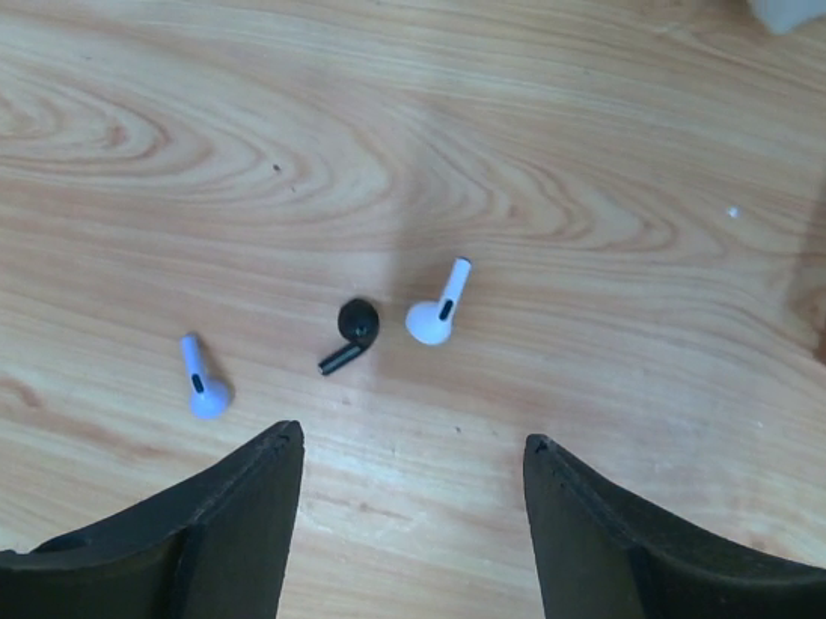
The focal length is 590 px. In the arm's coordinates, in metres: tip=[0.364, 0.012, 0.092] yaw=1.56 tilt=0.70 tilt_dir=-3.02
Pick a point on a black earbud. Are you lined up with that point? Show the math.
Black earbud: pixel (357, 317)
Spot straight below the gripper: (434, 380)
Gap right in the picture ~ -0.027 m
Gap up in the picture ~ 0.024 m
Picture right, in the arm's axes = (cos(yaw), sin(yaw)) = (cos(1.56), sin(1.56)) = (0.011, 1.000)
Picture up, in the arm's axes = (-sin(yaw), cos(yaw)) = (-1.000, 0.011)
Move = gap right * picture right + gap up * picture up = -0.027 * (0.011, 1.000) + 0.024 * (-1.000, 0.011) = (-0.024, -0.027) m
Goal = tip + move = (0.364, 0.012) + (-0.024, -0.027) = (0.340, -0.015) m
Distance to move = sqrt((-0.024)**2 + (-0.027)**2) = 0.036 m
Lined up (within 0.02 m)? 0.036 >= 0.02, so no
